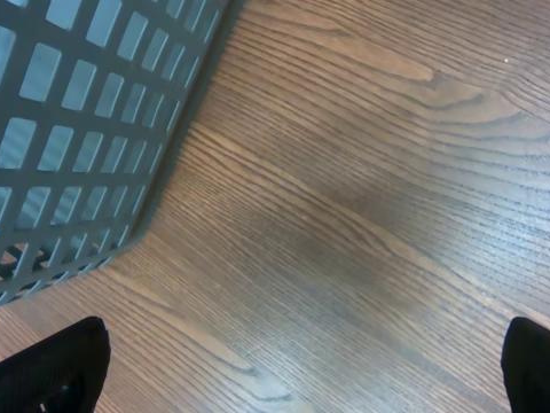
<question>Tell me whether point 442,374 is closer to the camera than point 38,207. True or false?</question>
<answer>false</answer>
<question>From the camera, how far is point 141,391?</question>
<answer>14.5 in</answer>
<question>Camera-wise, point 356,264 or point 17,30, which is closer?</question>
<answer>point 17,30</answer>
